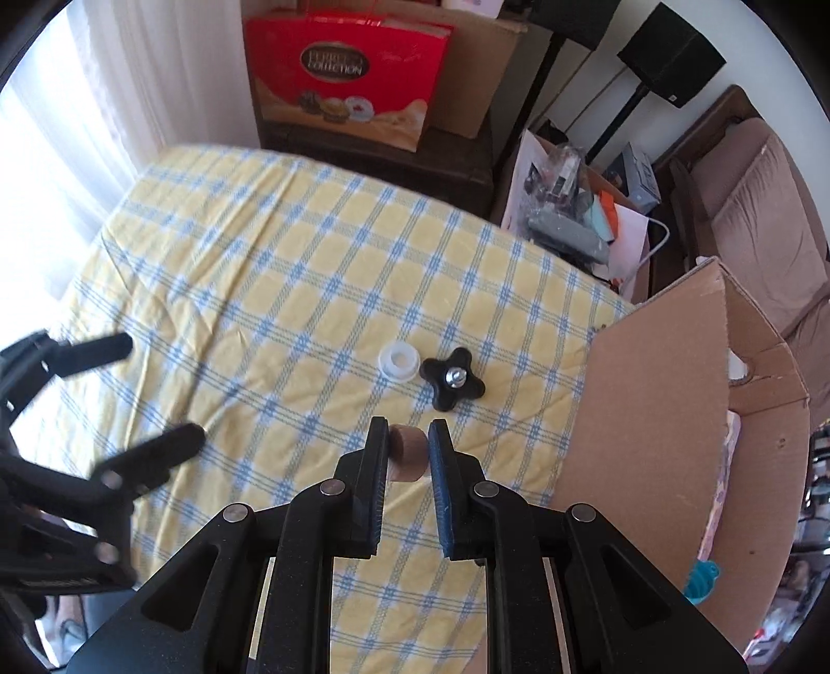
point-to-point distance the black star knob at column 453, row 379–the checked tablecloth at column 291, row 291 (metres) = 0.124
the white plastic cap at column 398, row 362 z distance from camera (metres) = 0.203
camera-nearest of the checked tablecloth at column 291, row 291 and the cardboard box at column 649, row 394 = cardboard box
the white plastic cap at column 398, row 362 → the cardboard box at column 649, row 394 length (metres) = 0.157
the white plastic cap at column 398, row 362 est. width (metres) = 0.026
